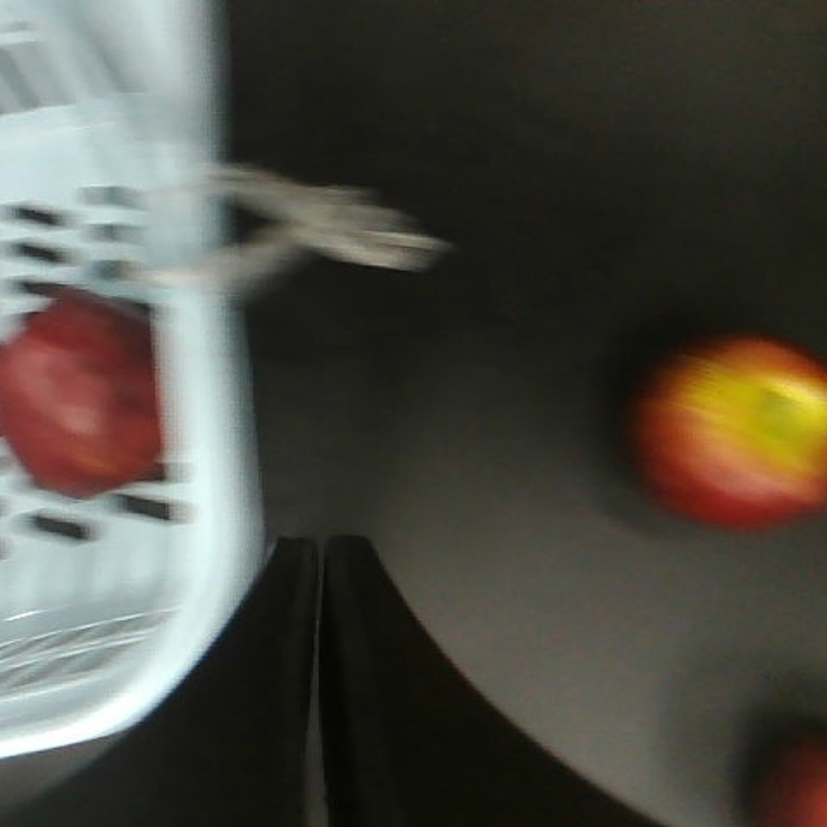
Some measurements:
in-plane offset from the gripper axis to the red apple @ (819, 783) = 0.178 m to the right / 0.170 m down
the red apple @ (819, 783) forward offset from the fingertips along the gripper's axis = 0.131 m
